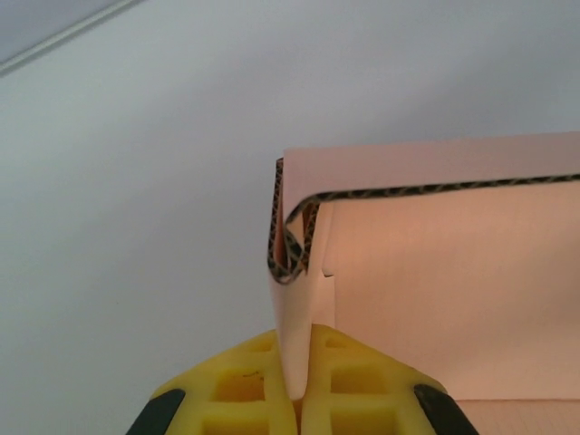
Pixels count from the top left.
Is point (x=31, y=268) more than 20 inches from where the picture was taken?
no
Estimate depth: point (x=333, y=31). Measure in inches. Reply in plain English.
14.0 inches.
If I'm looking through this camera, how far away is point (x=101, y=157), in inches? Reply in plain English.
Its depth is about 12.0 inches.
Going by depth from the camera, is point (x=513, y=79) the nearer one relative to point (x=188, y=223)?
no
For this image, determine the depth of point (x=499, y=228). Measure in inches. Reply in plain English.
Close to 5.4 inches.
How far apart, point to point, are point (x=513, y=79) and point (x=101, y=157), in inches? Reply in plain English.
Around 14.7 inches.
